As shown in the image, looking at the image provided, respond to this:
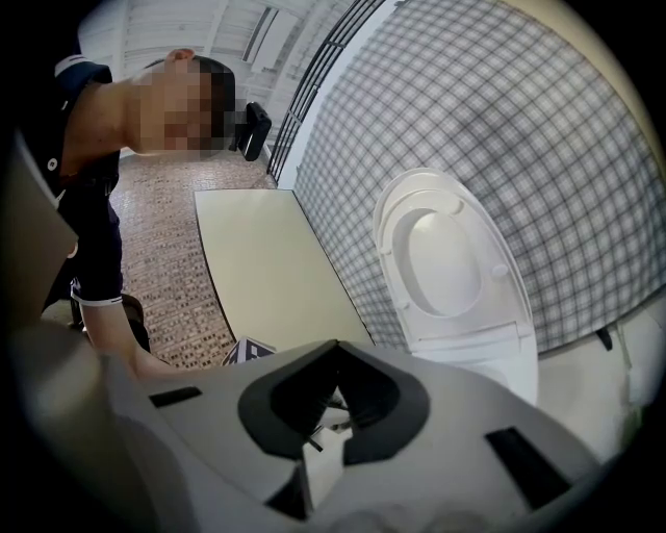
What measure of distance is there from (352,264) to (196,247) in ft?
8.294

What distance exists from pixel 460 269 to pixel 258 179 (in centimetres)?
397.0

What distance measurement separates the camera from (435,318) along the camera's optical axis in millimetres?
396

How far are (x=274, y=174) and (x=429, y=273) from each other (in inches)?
146.30

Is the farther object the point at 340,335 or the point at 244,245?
the point at 340,335

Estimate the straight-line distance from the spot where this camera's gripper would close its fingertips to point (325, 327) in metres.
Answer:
1.021

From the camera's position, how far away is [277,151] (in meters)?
2.657

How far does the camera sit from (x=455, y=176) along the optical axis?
43.6 cm

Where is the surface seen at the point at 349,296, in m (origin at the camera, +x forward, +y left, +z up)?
(1.259, -0.114, -0.239)

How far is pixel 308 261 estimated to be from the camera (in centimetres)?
118.8

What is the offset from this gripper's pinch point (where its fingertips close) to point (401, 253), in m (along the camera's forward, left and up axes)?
(0.378, -0.221, 0.096)

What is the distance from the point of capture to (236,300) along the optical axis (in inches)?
32.19

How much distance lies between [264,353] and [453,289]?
489mm

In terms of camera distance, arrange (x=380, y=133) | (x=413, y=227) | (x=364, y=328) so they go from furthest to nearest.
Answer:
1. (x=364, y=328)
2. (x=380, y=133)
3. (x=413, y=227)

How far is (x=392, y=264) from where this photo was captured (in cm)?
49.0

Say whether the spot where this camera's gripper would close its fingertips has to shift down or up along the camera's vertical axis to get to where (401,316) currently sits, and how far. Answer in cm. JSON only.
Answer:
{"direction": "down", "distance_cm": 11.6}

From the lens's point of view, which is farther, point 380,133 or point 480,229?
point 380,133

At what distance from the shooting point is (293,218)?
1271 mm

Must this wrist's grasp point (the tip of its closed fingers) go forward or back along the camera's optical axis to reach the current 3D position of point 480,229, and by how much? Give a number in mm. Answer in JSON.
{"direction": "forward", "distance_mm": 173}

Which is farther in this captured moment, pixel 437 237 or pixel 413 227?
pixel 413 227

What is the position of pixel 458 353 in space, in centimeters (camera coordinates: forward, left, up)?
(32.7, -33.2, -23.3)

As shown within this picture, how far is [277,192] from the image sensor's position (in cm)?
128.4

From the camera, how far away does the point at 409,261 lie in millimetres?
494

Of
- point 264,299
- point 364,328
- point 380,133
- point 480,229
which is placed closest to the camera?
point 480,229

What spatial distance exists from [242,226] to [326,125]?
86.6cm

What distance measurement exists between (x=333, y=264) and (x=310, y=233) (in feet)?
1.081

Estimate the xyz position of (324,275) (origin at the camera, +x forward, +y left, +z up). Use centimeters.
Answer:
(122.0, 8.6, -6.7)
